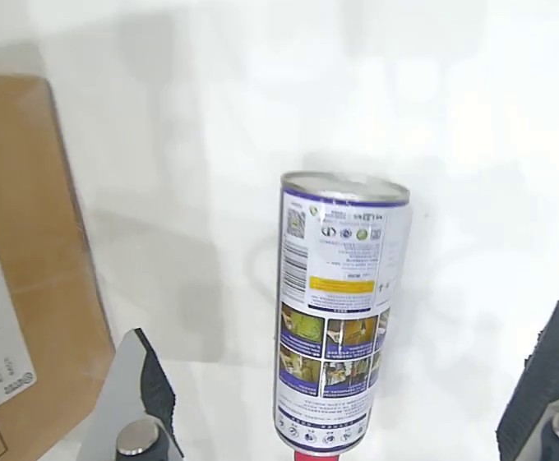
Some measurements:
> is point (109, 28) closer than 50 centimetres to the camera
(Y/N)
Y
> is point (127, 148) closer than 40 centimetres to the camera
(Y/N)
Y
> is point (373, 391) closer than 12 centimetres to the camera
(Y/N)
N
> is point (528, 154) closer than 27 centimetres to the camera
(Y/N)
Y
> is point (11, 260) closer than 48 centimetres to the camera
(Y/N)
Y
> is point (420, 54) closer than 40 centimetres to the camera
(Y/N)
Y
